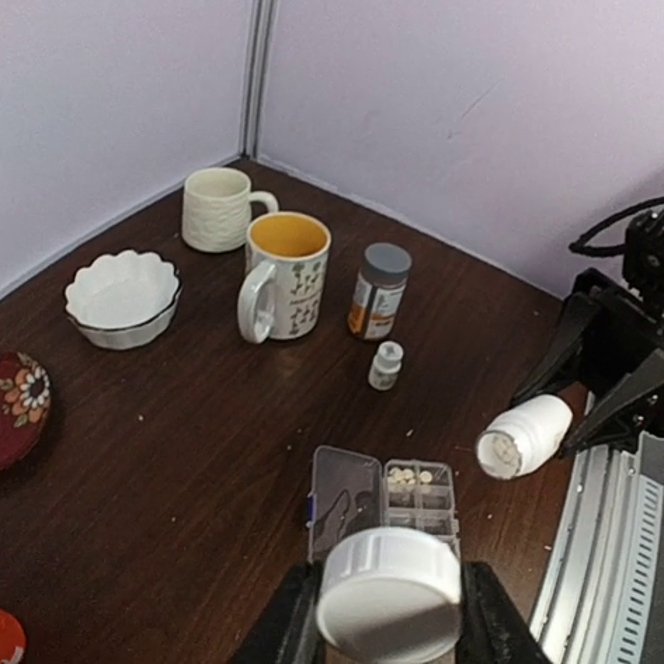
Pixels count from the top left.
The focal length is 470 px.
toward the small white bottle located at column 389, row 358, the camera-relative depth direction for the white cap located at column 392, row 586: farther
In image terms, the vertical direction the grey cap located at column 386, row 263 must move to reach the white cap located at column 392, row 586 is down.
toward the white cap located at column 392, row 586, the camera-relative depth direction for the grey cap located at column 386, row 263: closer
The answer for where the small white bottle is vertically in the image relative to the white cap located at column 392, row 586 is up.
